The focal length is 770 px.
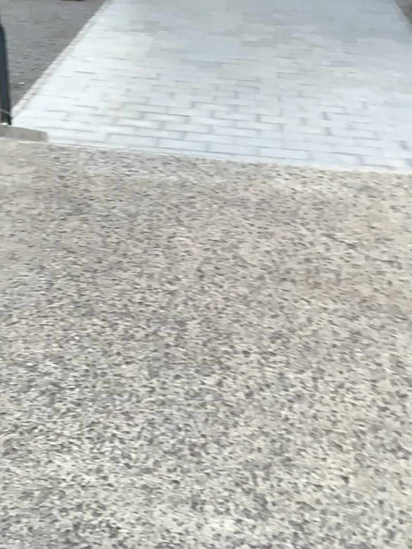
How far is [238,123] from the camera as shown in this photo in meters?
4.06

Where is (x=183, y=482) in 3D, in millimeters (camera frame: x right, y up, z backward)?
(-53, -487, -1817)

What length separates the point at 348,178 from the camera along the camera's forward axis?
3.35 metres

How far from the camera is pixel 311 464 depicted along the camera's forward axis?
1896mm

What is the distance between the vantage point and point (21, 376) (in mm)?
2092

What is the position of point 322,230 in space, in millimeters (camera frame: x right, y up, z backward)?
(440, 168, -2921)

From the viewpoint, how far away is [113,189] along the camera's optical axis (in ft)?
10.2

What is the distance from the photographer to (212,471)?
1.85m

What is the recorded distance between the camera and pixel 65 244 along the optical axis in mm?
2698

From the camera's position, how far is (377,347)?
232 cm

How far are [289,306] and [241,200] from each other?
76cm

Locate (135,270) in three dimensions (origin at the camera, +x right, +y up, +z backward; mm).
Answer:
(-235, 14, -2584)

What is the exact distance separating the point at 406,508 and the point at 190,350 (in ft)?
2.44

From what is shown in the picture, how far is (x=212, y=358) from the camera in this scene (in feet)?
7.27
